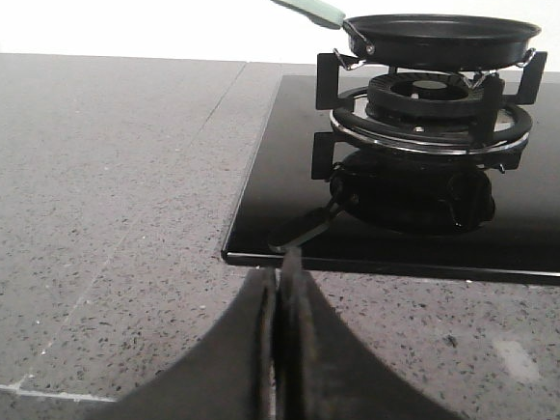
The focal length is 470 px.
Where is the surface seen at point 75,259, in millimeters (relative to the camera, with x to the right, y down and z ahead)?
(-108, 26, 253)

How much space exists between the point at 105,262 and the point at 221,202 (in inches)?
3.40

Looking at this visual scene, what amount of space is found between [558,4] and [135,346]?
700 mm

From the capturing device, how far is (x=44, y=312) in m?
0.22

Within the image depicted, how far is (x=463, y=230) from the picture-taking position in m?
0.27

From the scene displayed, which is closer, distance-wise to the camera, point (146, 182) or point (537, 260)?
point (537, 260)

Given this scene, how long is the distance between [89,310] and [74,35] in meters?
0.61

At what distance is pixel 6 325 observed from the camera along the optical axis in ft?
0.69

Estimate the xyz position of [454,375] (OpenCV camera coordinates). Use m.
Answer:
(0.068, 0.064, 0.187)

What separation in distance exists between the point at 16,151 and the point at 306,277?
1.164ft

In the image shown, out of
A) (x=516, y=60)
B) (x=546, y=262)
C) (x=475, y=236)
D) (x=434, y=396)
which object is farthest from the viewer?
(x=516, y=60)

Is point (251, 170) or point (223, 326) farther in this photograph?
point (251, 170)

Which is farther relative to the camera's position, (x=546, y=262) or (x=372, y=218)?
(x=372, y=218)

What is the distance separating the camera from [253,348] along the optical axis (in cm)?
8.1

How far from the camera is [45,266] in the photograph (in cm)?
24.7

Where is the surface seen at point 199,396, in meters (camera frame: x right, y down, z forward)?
(-0.011, 0.025, 0.064)

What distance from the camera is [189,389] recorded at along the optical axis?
0.216 feet

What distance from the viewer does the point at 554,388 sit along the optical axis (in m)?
0.18

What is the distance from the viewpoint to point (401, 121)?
400 millimetres

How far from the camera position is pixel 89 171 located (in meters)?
0.35

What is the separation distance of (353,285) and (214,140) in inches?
8.71

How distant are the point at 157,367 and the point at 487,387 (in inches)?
4.98

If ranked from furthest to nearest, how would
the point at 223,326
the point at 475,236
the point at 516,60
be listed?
the point at 516,60 > the point at 475,236 > the point at 223,326
